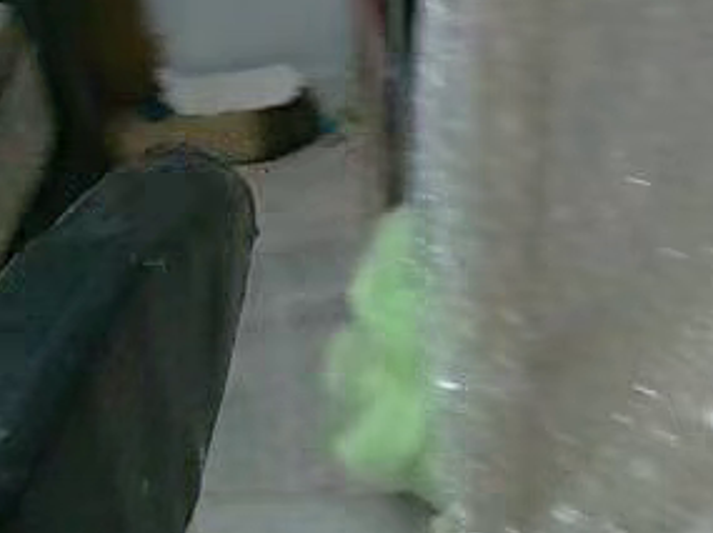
**Question:** Please give distance of pixel (x=434, y=96) from pixel (x=211, y=226). Measure in inches. Round it.
**Answer:** Around 6 inches

**Question:** Please give distance of pixel (x=581, y=96) from pixel (x=266, y=511). Measure in inches. Round it.
**Answer:** Around 38 inches

**Question:** Please give distance of pixel (x=576, y=429) from pixel (x=659, y=186). Measure in inches. Round it.
**Answer:** Around 3 inches

**Question:** Distance of pixel (x=434, y=96) from the lens? Measure in inches. Round it.
**Answer:** Around 9 inches

**Question:** What's the depth of pixel (x=659, y=186) in this frame? Measure in inches. Round it.
**Answer:** Around 9 inches

**Question:** Quick one: pixel (x=211, y=226) or pixel (x=266, y=511), which is farther out from the camera?
**Answer:** Pixel (x=266, y=511)

